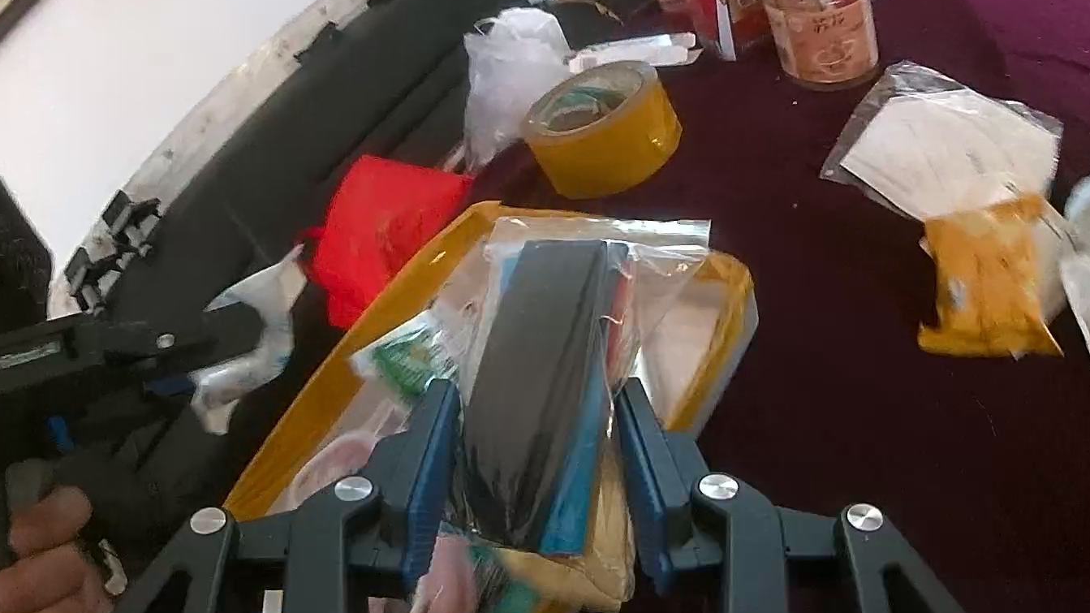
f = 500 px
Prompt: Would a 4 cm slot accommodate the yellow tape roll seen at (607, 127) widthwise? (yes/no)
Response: no

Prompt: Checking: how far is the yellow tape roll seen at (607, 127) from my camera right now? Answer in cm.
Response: about 30.2 cm

